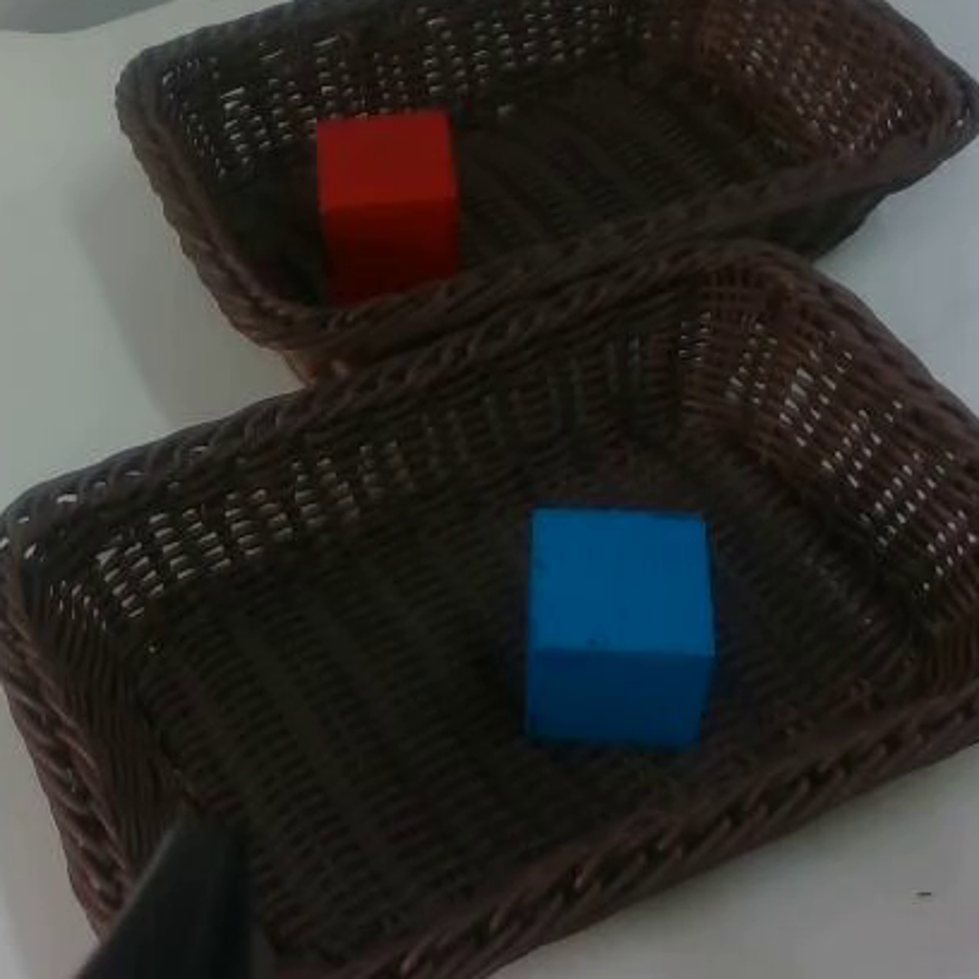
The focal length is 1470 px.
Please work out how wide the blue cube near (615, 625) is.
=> About 5.0 cm.
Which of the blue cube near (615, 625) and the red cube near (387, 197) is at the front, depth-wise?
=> The blue cube.
